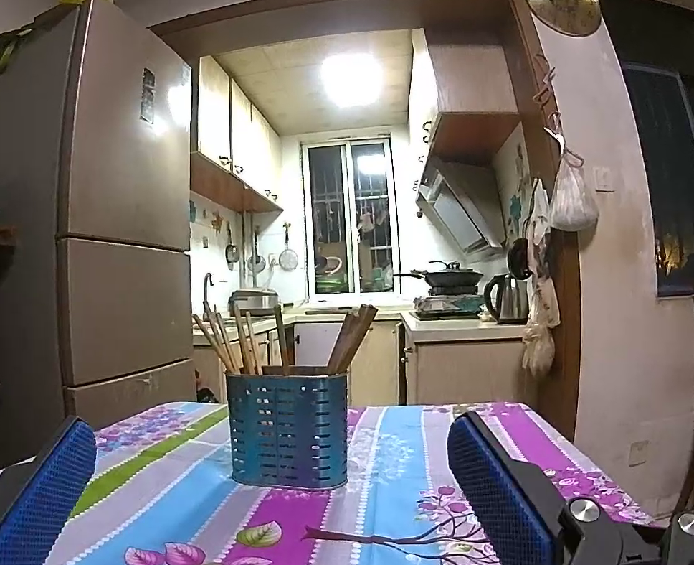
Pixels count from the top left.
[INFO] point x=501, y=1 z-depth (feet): 4.8
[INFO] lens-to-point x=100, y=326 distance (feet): 3.1
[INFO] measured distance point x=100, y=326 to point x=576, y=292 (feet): 4.8
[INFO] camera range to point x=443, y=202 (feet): 8.8
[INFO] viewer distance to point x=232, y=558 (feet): 1.1
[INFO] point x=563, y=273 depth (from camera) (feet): 4.7
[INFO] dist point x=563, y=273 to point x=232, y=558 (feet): 4.7
